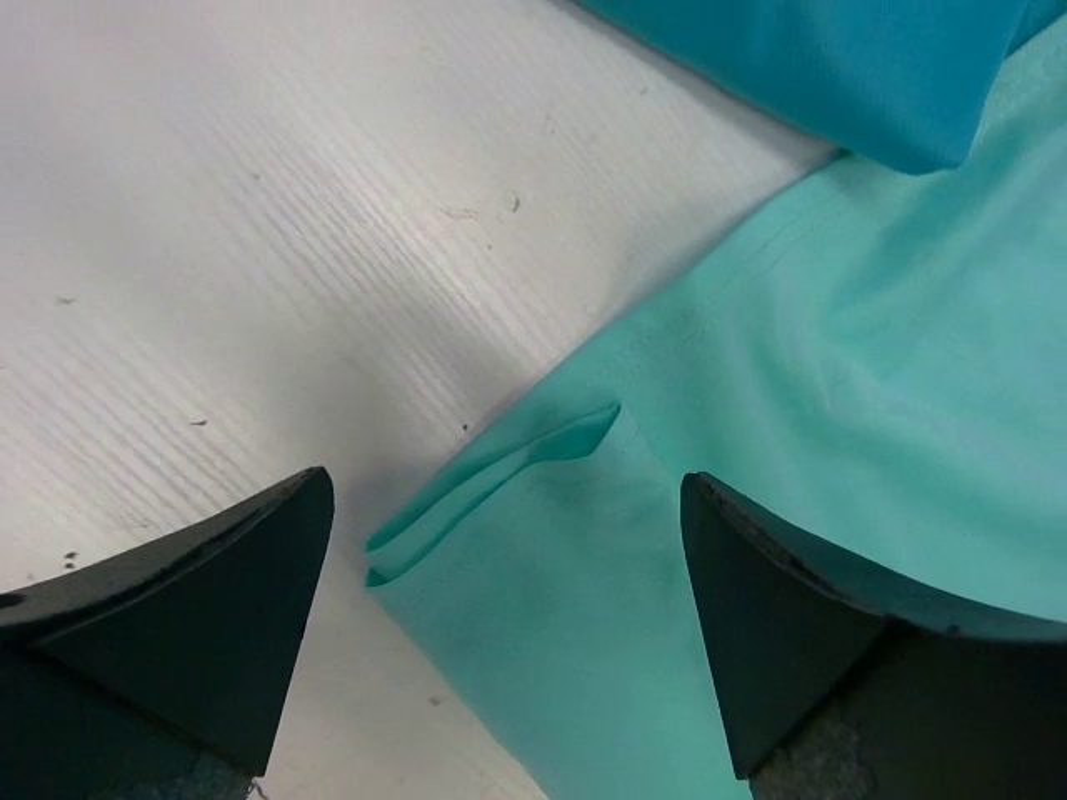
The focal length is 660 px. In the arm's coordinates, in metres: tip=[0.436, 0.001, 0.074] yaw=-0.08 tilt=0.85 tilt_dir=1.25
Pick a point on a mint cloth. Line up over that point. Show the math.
Mint cloth: at (857, 362)
Spot straight below the gripper: (468, 450)
Offset right in the picture ≈ 0.139 m
Offset up in the picture ≈ 0.029 m
Picture right, in the arm's axes = (cos(yaw), sin(yaw)) = (cos(-0.08), sin(-0.08)) = (0.997, -0.080)
Picture up, in the arm's axes = (-sin(yaw), cos(yaw)) = (0.080, 0.997)
Move = offset right × picture right + offset up × picture up = 0.139 × (0.997, -0.080) + 0.029 × (0.080, 0.997) = (0.141, 0.018) m
Goal = tip + move = (0.436, 0.001) + (0.141, 0.018) = (0.577, 0.019) m
Distance to move = √(0.141² + 0.018²) = 0.142 m
Lined up before the move (within 0.02 m)? 0.142 ≥ 0.02, so no
